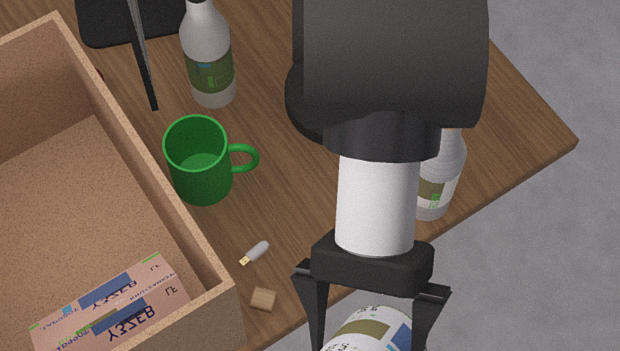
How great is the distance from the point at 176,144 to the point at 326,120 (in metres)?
0.538

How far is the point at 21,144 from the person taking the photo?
1157 millimetres

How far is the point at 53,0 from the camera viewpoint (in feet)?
4.189

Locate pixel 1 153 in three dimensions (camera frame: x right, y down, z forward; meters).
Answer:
(-0.390, -0.027, 1.147)

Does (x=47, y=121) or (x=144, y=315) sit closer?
(x=144, y=315)

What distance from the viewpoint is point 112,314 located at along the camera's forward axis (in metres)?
0.991

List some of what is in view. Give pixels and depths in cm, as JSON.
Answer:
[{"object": "block", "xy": [263, 299], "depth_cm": 107.9}]

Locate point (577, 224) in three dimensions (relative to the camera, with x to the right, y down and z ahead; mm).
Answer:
(581, 107, 1971)

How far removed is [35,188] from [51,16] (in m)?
0.251

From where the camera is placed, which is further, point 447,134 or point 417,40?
point 447,134

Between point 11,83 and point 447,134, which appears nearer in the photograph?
point 447,134

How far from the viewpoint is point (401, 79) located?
0.583 m

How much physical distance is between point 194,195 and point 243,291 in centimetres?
13.1

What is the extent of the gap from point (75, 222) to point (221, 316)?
0.981 ft

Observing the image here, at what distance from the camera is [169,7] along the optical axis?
1.261 meters

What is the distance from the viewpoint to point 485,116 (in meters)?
1.203

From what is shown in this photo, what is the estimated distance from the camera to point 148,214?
113.7 cm

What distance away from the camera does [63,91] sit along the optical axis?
1.118 m
